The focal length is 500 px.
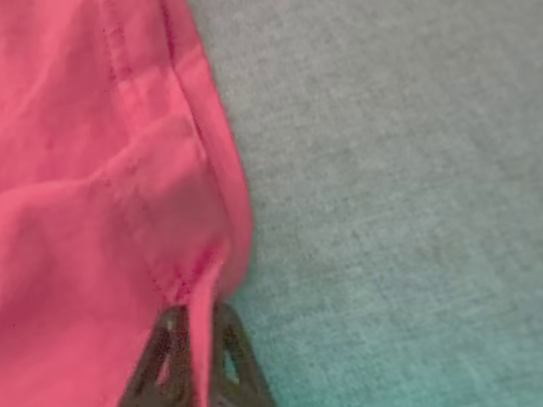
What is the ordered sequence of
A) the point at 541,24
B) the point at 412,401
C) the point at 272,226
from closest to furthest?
the point at 412,401, the point at 272,226, the point at 541,24

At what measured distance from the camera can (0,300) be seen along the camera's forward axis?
0.095 meters

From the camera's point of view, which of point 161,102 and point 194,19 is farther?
point 194,19

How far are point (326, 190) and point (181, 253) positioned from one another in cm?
3.8

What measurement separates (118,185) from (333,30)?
0.080 meters

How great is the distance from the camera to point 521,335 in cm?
10.1

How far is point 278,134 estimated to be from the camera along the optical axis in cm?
13.1

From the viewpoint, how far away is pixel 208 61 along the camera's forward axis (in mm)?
147

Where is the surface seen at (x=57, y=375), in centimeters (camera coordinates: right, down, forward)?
(-4.3, 3.5, 9.4)

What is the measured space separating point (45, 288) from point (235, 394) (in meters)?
0.050

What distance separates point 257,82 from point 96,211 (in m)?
0.061

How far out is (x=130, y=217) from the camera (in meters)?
0.102

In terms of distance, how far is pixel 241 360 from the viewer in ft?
0.275

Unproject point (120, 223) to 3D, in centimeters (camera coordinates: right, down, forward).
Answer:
(-3.1, 0.4, 10.2)

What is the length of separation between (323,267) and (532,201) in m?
0.046

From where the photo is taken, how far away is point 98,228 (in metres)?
0.101

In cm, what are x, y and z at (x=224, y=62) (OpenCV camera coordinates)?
(-1.4, -3.9, 14.7)

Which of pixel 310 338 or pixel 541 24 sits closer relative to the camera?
pixel 310 338

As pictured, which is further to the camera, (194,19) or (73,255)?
(194,19)

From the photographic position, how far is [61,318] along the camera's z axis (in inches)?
3.88

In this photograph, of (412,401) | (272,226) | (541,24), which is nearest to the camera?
(412,401)

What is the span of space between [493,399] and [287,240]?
50 millimetres

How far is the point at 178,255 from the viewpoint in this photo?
4.08 inches
